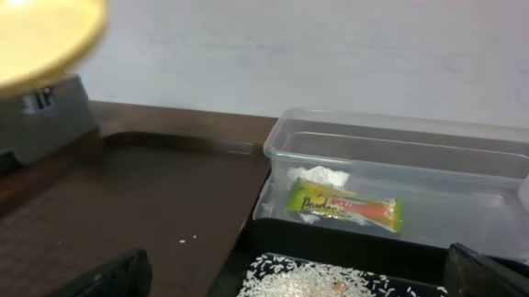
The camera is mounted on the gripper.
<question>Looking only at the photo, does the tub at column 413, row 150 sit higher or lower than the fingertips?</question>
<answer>higher</answer>
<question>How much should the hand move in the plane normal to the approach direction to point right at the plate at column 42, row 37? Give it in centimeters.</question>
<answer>left by 26.7cm / up by 6.4cm</answer>
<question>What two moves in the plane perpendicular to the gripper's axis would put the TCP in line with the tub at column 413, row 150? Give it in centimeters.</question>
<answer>right by 15.8cm / down by 7.5cm</answer>
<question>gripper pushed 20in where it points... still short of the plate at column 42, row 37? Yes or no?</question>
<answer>no</answer>
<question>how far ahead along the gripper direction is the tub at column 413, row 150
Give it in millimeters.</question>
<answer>around 290mm</answer>
